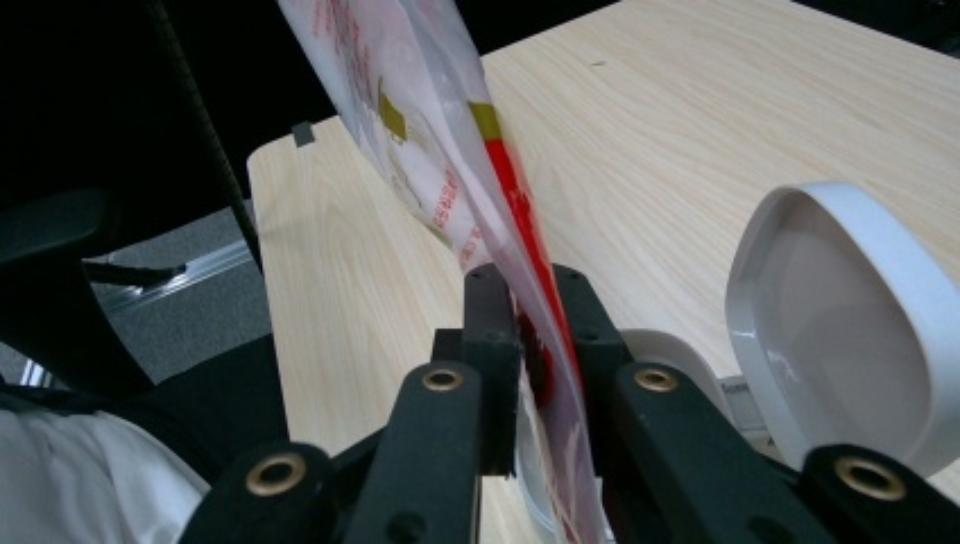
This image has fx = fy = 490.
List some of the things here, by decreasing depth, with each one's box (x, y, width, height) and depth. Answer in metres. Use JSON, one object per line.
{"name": "black office chair", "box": [0, 0, 333, 397], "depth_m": 1.075}
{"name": "white plastic container", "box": [623, 181, 337, 295], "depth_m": 0.122}

